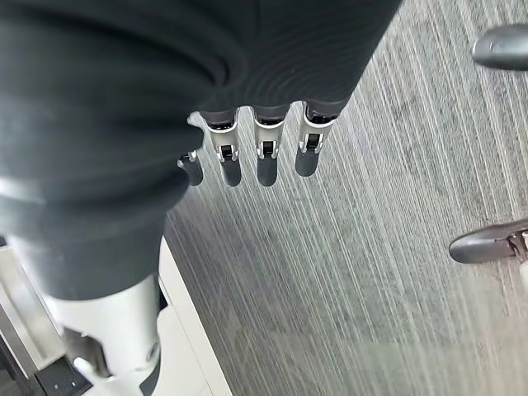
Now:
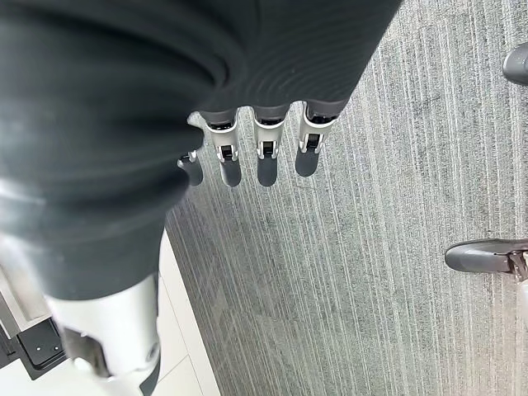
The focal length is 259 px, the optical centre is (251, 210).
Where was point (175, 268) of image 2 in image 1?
[185, 294]
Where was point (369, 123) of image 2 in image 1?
[353, 131]
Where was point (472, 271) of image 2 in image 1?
[478, 261]
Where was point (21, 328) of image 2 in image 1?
[38, 367]
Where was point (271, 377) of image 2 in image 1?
out of view
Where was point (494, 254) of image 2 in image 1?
[495, 240]
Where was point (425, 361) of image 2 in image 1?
[446, 360]
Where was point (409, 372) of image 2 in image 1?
[432, 374]
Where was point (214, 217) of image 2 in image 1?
[218, 238]
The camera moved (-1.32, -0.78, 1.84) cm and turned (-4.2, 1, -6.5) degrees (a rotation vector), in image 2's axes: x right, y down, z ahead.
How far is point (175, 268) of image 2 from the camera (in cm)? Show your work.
Match in image 1: (185, 294)
Lens distortion: small
With the camera's turn undone = (185, 294) rotated by (4.2, -1, 6.5) degrees = (174, 266)
Disparity in y = 266 - 268 = -2 px, too small to triangulate
Estimated depth: about 121.3 cm
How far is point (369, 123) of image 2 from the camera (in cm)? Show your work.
Match in image 1: (353, 131)
Lens distortion: small
With the camera's turn undone = (353, 131) rotated by (4.2, -1, 6.5) degrees = (360, 123)
Disparity in x = 360 - 369 = -9 px, too small to triangulate
Estimated depth: about 62.4 cm
